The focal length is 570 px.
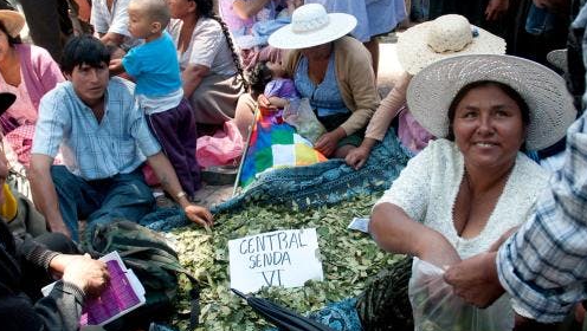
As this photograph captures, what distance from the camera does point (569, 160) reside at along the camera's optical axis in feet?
3.90

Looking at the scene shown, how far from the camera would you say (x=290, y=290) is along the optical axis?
2.93 metres

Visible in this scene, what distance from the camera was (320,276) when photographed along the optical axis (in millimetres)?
3004

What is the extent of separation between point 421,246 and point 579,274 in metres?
0.77

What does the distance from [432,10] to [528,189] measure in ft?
10.3

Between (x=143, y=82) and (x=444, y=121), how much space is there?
2.52 metres

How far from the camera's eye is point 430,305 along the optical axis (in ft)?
6.09

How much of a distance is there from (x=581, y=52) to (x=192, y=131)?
10.9 ft

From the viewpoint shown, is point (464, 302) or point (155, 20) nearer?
point (464, 302)

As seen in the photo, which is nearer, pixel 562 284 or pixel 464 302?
pixel 562 284

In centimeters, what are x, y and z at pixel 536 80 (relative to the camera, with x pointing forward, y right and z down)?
(201, 86, -30)

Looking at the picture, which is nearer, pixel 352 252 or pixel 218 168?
pixel 352 252

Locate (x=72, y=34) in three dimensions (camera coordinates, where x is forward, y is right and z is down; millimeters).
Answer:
(5954, -2343, -1388)

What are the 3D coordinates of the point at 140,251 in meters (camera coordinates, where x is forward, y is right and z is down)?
(2.83, -0.77, 0.43)

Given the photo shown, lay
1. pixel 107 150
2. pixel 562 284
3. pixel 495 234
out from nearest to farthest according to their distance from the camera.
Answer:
pixel 562 284, pixel 495 234, pixel 107 150

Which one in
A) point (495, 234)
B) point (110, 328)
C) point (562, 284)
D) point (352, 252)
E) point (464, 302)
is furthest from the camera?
point (352, 252)

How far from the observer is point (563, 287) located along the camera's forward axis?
4.26ft

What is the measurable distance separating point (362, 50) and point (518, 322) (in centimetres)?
250

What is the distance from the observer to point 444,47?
131 inches

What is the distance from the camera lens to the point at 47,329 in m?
1.95

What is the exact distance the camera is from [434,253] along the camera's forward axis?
194 cm

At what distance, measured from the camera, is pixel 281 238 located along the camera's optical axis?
10.6 feet

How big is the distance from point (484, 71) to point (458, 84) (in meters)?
0.12
